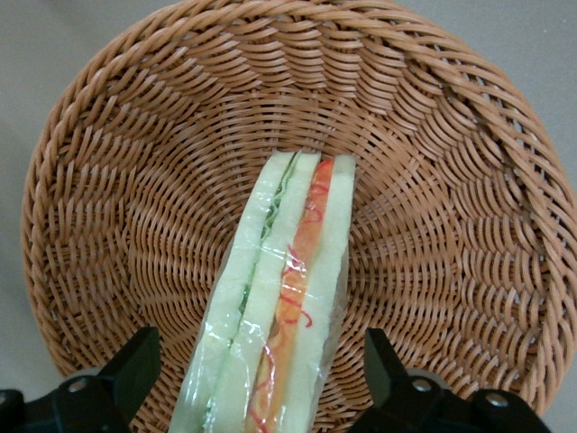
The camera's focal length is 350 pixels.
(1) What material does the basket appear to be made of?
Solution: The basket appears to be made of woven wicker.
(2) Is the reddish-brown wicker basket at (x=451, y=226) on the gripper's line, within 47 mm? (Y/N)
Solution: N.
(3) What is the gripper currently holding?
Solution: Nothing.
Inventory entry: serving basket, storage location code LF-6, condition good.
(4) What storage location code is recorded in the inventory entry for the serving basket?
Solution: The recorded storage location code is LF-6.
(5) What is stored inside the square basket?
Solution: The basket is round; it holds a sandwich.
